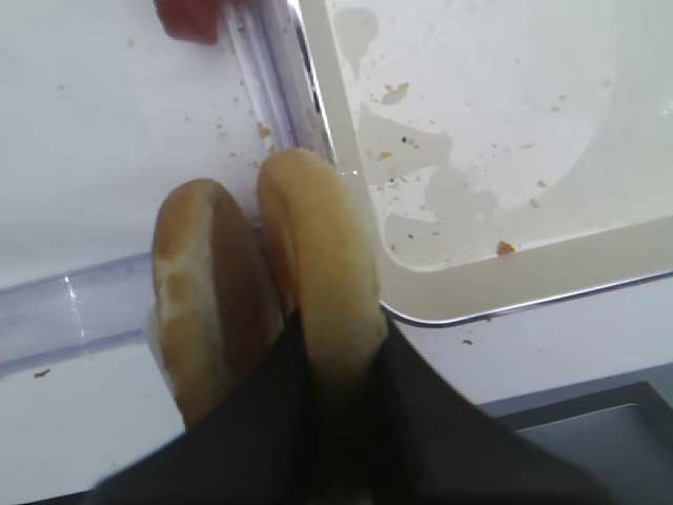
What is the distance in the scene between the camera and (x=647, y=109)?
18.3 cm

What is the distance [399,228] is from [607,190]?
0.257 ft

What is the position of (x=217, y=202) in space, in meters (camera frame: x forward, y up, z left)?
(0.138, 0.007, 0.032)

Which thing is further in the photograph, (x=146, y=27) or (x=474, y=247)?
(x=474, y=247)

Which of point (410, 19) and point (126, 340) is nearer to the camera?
point (410, 19)

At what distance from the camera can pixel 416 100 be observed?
0.589 ft

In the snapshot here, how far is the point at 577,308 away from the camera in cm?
21.4

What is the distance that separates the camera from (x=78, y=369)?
21.5cm

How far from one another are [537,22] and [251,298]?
129mm

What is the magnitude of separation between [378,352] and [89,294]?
15.0cm

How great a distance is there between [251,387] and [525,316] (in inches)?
6.34

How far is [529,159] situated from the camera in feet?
0.617

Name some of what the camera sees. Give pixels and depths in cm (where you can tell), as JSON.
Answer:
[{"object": "white desk", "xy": [96, 126], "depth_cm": 18.0}, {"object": "clear plastic rail", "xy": [63, 309]}, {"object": "bun halves", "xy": [321, 254], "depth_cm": 9.4}, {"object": "tray", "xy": [505, 285], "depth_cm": 19.0}]

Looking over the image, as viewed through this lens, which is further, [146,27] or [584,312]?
[584,312]

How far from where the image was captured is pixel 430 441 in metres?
0.066

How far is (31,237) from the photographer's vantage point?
7.63 inches

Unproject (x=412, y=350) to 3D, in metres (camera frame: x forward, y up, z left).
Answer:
(0.095, -0.023, -0.014)

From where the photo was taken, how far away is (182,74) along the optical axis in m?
0.175
